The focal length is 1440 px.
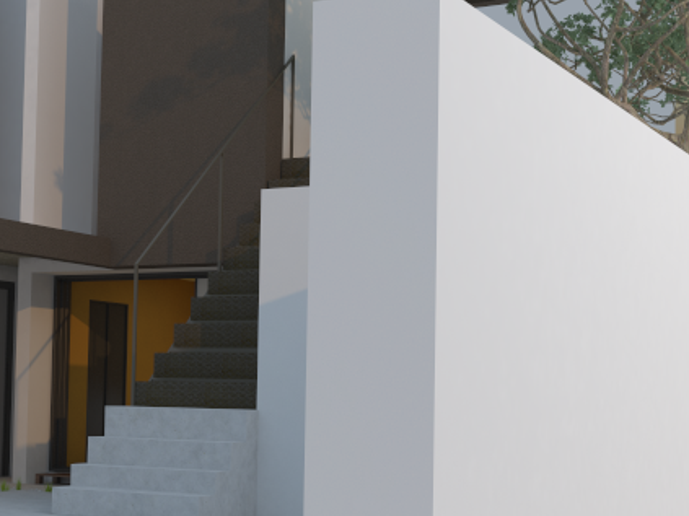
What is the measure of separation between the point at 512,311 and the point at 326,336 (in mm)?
889

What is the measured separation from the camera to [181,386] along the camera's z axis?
10.2 metres

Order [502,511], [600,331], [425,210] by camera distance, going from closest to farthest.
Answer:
[425,210]
[502,511]
[600,331]

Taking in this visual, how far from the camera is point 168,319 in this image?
15.9 metres

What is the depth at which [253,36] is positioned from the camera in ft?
41.1

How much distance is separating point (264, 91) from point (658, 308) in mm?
5482

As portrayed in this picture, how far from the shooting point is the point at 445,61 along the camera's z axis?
199 inches

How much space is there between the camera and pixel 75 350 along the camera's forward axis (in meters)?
14.3

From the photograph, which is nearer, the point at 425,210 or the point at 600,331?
the point at 425,210

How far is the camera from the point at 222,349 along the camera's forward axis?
1067cm

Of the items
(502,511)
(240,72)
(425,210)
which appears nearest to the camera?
(425,210)

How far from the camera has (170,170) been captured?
1277cm

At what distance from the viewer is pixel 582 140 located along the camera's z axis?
6510mm

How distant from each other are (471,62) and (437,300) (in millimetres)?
928

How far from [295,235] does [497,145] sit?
433 centimetres

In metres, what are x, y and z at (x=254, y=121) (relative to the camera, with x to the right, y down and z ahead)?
(-0.78, -1.18, 12.44)

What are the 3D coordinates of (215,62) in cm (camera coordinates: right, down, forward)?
(-113, -172, 1266)

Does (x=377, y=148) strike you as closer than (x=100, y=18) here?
Yes

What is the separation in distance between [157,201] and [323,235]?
785 centimetres

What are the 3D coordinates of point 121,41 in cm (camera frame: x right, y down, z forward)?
(-205, -199, 1313)

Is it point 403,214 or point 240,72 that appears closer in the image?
point 403,214

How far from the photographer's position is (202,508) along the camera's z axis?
904 cm

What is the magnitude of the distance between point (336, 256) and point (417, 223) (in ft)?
1.06
